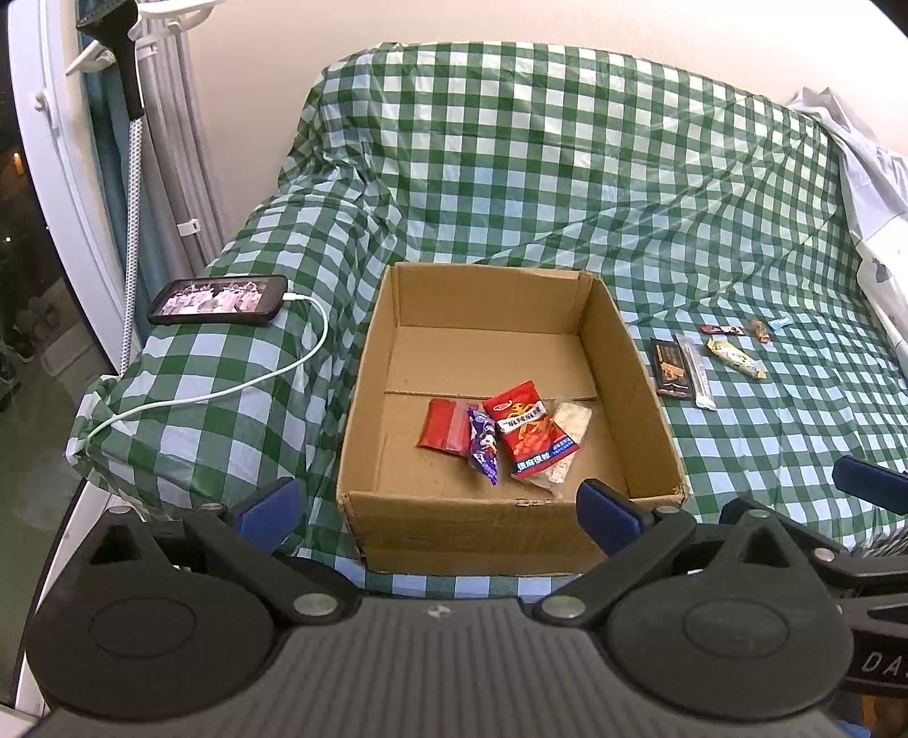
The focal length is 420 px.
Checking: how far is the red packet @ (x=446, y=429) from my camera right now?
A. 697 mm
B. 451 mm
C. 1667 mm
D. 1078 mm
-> B.
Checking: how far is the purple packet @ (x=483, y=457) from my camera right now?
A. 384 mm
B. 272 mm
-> A.
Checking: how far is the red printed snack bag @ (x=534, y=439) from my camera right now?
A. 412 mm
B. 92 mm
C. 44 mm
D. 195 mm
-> A.
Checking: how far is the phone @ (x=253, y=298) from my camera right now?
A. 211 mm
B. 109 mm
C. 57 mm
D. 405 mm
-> D.
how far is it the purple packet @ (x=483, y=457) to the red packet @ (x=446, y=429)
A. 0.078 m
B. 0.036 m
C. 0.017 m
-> A.
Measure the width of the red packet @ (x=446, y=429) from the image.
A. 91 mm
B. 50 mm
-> B.
